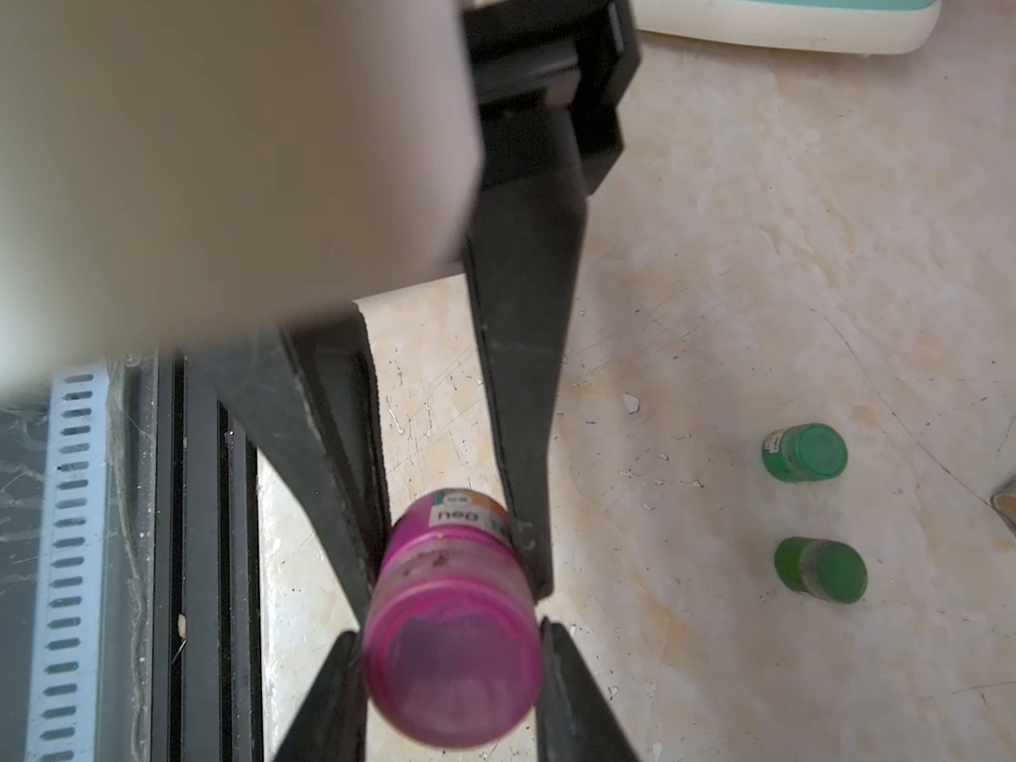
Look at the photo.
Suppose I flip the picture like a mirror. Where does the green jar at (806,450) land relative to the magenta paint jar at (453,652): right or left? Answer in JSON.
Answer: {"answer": "left"}
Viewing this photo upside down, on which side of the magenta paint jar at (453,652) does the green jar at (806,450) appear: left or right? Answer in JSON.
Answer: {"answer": "left"}
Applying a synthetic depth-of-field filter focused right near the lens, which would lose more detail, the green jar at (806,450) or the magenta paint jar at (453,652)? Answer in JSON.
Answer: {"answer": "the green jar"}
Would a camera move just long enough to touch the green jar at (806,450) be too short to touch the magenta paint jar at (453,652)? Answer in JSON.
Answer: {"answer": "no"}
